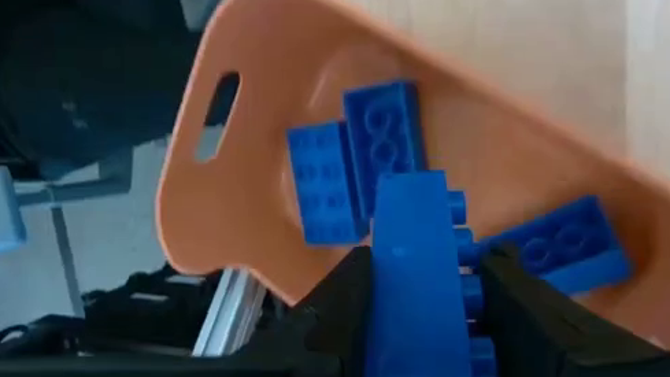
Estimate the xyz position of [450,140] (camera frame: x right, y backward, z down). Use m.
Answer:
(0.059, -0.223, -0.025)

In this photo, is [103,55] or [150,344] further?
[103,55]

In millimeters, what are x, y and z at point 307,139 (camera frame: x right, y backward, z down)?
(-14, -242, -27)

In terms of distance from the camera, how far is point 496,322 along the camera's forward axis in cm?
7.8

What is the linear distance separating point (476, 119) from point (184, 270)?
0.168 meters

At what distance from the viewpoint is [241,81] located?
213 millimetres

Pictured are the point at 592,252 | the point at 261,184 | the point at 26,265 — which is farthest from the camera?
the point at 26,265

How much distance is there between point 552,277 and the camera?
174 millimetres

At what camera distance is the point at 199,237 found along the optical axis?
235 mm

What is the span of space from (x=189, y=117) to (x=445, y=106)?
123 mm

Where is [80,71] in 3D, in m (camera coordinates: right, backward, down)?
(-0.351, -0.639, -0.161)

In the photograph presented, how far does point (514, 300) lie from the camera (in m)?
0.072

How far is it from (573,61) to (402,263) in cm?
15.3

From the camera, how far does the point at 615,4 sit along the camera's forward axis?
0.584 feet

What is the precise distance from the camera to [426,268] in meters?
0.092

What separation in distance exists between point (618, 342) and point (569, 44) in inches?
6.73

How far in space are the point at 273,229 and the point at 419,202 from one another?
162 mm

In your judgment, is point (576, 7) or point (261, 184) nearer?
point (576, 7)

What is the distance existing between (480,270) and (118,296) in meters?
0.389

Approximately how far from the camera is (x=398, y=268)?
0.307 ft

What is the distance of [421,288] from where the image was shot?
88 millimetres

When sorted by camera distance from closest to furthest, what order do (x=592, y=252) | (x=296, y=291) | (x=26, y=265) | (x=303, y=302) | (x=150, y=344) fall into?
1. (x=303, y=302)
2. (x=592, y=252)
3. (x=296, y=291)
4. (x=150, y=344)
5. (x=26, y=265)

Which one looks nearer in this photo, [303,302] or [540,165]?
[303,302]
